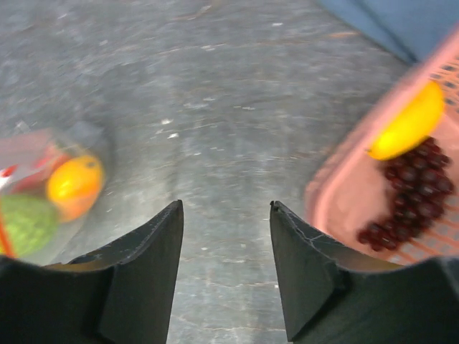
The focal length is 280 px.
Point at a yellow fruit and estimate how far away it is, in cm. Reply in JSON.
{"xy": [418, 120], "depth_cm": 34.1}
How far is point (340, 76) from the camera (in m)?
0.41
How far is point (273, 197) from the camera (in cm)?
41.8
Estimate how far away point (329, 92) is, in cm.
41.0
